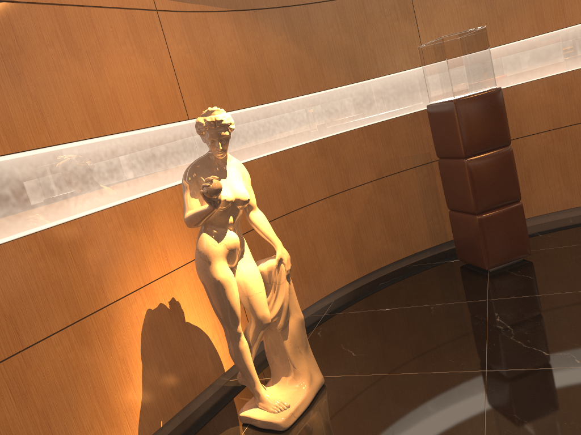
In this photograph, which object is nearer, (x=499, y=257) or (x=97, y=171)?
(x=97, y=171)

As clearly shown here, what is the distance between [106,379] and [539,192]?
14.4 ft

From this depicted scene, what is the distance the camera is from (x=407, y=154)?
488cm

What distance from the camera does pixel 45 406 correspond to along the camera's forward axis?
97.4 inches

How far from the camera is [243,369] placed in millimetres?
2940

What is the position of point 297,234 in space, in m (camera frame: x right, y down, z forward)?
(0.06, 0.15, 4.28)

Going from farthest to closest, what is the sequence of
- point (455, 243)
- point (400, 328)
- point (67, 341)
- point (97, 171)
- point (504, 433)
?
1. point (455, 243)
2. point (400, 328)
3. point (97, 171)
4. point (67, 341)
5. point (504, 433)

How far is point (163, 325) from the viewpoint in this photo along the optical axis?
313cm

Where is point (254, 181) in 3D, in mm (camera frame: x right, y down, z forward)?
(-285, -285, 3976)

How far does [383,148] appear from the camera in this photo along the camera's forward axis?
4781 mm

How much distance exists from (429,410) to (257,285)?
115 centimetres

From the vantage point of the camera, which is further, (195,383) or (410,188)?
(410,188)

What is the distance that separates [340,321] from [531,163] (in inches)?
103

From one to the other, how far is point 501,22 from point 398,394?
3738mm

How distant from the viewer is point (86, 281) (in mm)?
2731

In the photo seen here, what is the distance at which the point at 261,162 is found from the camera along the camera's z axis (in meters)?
4.04

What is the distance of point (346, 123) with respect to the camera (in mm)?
4603

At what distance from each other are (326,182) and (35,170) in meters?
2.52

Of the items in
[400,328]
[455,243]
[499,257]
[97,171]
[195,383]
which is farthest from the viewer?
[455,243]

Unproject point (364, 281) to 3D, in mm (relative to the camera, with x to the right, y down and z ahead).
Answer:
(710, 617, 4823)

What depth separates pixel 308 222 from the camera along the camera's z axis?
437 cm

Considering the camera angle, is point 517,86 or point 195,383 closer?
point 195,383

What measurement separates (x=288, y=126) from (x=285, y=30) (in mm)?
811
